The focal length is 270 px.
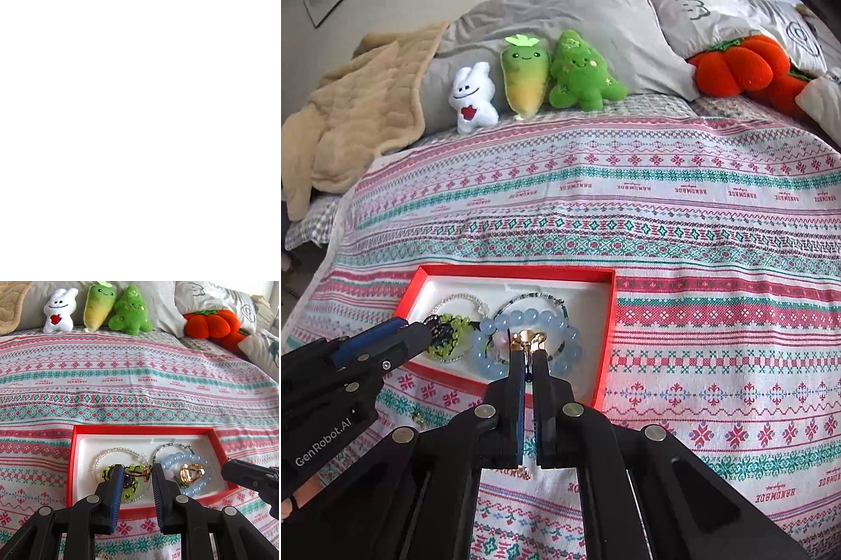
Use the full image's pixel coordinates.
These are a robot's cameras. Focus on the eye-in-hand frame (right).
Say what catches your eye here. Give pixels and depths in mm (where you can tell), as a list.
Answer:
- blue bracelet (494, 324)
- beige blanket (356, 108): 572 mm

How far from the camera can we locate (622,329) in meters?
0.22

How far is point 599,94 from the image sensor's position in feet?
1.54

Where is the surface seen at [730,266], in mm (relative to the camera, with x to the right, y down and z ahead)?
(161, -14, 214)

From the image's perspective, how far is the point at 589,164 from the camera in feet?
1.07

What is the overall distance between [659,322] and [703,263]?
73 mm

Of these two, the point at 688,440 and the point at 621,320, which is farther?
the point at 621,320

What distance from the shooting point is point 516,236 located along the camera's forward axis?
0.28 meters

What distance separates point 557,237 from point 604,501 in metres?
0.24

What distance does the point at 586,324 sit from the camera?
0.595 feet

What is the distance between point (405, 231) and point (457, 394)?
0.26m

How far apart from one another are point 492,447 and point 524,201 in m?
0.31

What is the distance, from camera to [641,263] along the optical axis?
0.776 ft

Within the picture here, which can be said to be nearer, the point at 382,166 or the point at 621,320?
the point at 621,320

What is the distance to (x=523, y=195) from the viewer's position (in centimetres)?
34.1

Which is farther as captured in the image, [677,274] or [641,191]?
[641,191]

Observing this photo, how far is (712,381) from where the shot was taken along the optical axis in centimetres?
16.8

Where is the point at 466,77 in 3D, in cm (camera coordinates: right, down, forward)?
(-21.0, -50.5, 48.0)
